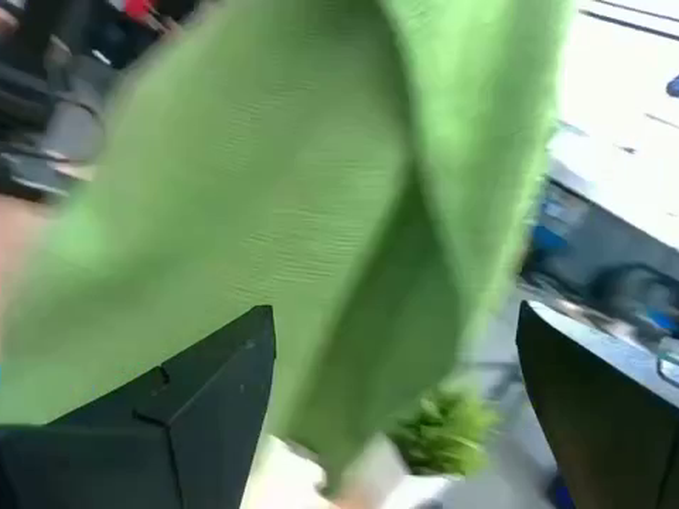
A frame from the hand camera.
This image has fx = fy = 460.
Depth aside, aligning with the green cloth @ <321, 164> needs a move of 0.9 inches left and 1.2 inches up.
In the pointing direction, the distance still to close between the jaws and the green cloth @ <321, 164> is 1.7 inches.
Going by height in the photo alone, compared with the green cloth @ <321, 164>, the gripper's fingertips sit lower.
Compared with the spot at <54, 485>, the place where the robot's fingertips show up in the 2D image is higher.
